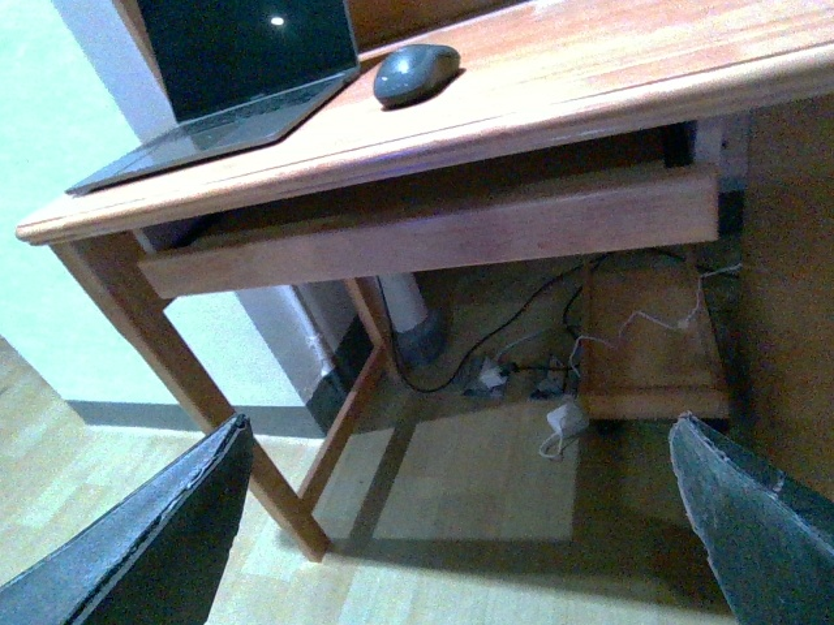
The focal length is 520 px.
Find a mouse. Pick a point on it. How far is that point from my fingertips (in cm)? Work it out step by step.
Where the fingertips would meet: pixel (458, 435), depth ≈ 10.0 cm
Mouse: pixel (415, 72), depth ≈ 40.7 cm
Forward = object depth - fingertip depth = 40.7 - 10.0 = 30.7 cm
Right of the fingertips ≈ -1.0 cm
Down from the fingertips ≈ -21.7 cm
Total distance = sqrt(forward^2 + right^2 + down^2) = sqrt(30.7^2 + (-1.0)^2 + (-21.7)^2) = 37.6 cm
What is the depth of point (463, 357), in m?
1.333
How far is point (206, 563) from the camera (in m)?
0.083
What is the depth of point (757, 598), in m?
0.080
